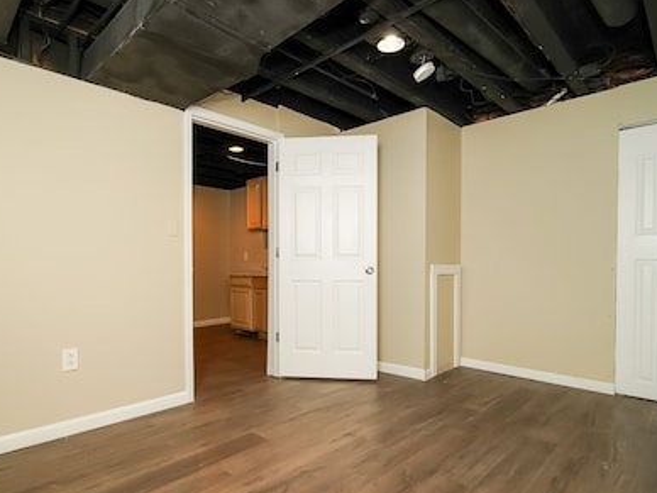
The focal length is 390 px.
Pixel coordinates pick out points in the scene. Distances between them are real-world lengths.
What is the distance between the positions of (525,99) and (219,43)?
2.89 meters

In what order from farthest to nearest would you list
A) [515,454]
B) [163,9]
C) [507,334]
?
[507,334] → [515,454] → [163,9]

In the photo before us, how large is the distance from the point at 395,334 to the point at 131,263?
89.7 inches

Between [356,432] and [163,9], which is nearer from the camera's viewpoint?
[163,9]

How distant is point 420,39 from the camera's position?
100 inches

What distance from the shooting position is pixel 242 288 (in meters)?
5.40

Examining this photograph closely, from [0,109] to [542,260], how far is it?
12.7 ft

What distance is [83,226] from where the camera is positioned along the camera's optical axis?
87.0 inches

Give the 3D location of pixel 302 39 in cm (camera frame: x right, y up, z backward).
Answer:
(-18, 129, -252)

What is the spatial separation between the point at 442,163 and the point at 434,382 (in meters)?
1.92

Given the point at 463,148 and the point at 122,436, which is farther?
the point at 463,148

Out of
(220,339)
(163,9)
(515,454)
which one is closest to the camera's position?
(163,9)

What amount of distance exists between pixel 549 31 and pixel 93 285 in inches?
126

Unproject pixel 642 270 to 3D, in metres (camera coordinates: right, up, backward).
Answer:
(2.24, -0.19, -2.97)

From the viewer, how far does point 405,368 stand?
340 centimetres

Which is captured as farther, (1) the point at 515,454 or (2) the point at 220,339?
(2) the point at 220,339

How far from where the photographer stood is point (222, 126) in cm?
299

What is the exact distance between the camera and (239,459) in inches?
73.0

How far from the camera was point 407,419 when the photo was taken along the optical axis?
2.44 m

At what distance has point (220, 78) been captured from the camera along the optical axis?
228cm

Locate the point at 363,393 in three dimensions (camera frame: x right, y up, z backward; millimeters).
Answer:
(250, -1137, -2908)

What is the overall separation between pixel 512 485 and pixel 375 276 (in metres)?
1.80

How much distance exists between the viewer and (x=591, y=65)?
3096mm
